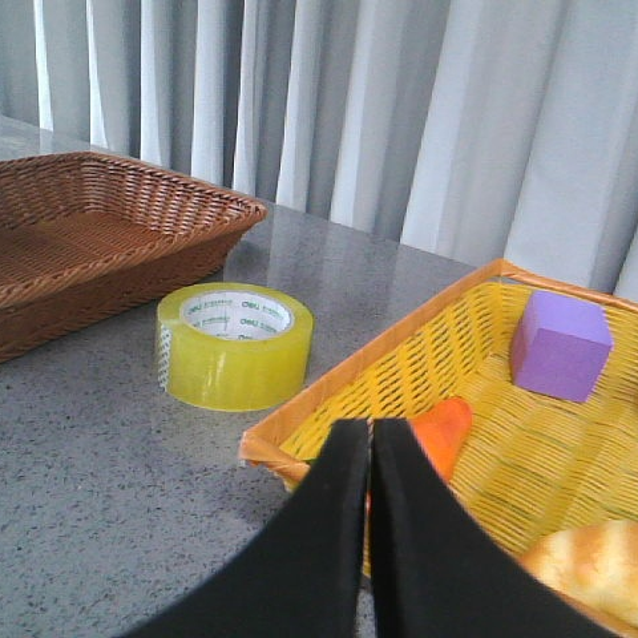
What's the purple cube's width? -> 7.6 cm.
Width of the tape please. -> 10.4 cm.
distance from camera to the basket seen at (65, 239)? -> 63.1 cm.
Estimate the real-world distance between the basket seen at (65, 239) and the tape seen at (210, 342). -> 28.5 cm.
camera to the purple cube distance pls -> 49.4 cm.
what depth is the tape at -> 43.2 cm.
